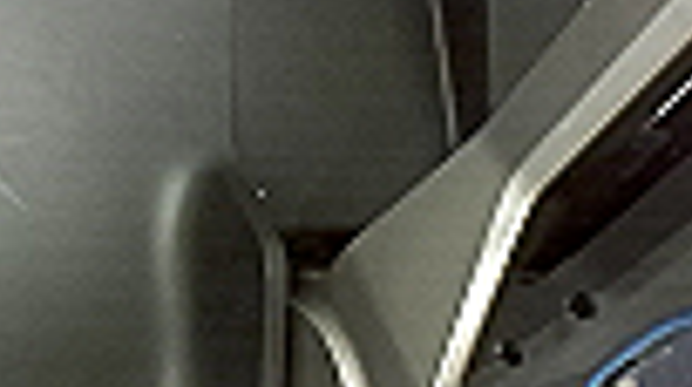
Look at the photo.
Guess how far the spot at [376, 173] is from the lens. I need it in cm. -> That's 38.4 cm.
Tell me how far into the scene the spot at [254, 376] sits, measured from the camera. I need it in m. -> It's 0.255 m away.
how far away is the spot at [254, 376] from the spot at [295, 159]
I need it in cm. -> They're about 13.8 cm apart.
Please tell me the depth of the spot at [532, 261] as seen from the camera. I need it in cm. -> Close to 21.6 cm.
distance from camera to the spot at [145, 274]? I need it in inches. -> About 10.4 in.
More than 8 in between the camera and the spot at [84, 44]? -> Yes
